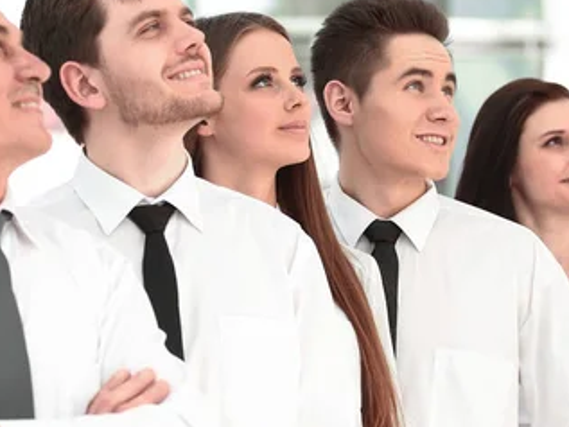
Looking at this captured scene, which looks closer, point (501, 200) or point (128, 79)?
point (128, 79)

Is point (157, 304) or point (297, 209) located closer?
point (157, 304)

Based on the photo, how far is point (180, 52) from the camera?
2.68 m

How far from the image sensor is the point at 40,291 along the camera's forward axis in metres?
2.22

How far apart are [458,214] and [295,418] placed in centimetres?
79

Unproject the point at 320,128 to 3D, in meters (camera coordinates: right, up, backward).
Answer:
(0.13, 0.31, -5.59)

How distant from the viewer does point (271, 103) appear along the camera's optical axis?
3.04 metres

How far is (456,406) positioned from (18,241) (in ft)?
3.58

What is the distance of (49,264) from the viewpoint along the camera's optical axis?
7.44 ft

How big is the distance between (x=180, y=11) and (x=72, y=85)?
0.24 metres

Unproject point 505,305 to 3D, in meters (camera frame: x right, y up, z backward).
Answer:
(0.45, -0.19, -3.12)

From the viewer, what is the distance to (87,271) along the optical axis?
2307mm

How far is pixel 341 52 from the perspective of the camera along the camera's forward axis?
3.41 metres

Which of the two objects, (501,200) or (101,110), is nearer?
(101,110)

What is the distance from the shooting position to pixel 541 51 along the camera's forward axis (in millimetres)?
6083

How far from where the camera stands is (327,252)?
295 centimetres

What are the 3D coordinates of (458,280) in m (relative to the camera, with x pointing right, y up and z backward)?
(0.35, -0.14, -3.12)

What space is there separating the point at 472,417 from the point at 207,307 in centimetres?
70

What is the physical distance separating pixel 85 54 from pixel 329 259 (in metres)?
0.61

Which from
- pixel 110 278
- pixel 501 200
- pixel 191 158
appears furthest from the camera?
pixel 501 200

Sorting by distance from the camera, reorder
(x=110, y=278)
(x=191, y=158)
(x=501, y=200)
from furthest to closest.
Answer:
(x=501, y=200) → (x=191, y=158) → (x=110, y=278)

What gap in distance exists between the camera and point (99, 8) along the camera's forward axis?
2.77 metres

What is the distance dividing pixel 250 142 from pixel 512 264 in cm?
60
